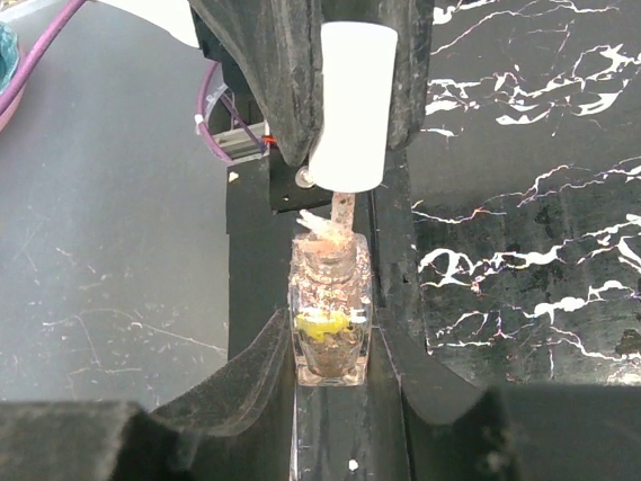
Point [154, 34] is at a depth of 54 centimeters.
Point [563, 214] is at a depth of 31 centimeters.
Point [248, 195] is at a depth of 41 centimeters.
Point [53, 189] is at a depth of 52 centimeters.
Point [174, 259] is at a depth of 42 centimeters.
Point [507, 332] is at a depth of 30 centimeters.
